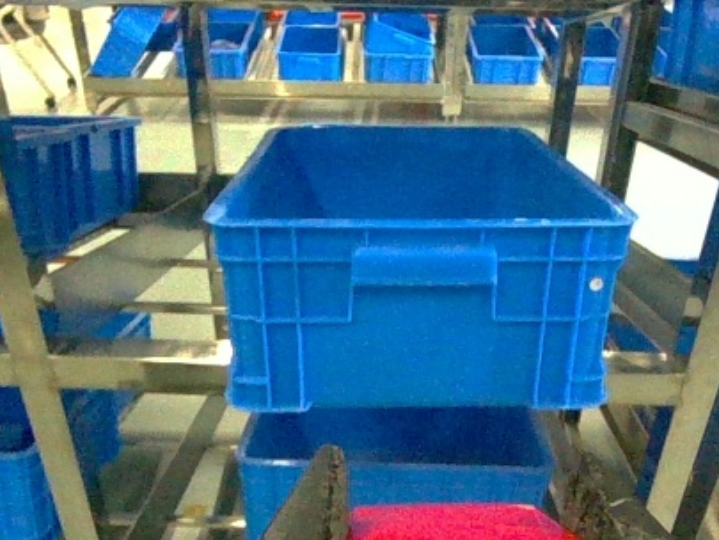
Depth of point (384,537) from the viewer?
8.2 centimeters

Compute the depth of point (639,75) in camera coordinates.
117.0 centimeters

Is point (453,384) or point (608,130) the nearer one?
point (453,384)

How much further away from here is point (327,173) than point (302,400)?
31.6 centimeters

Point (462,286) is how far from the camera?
53.4 centimeters

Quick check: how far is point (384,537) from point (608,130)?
124.9 centimeters

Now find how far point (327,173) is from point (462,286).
39.5 centimeters

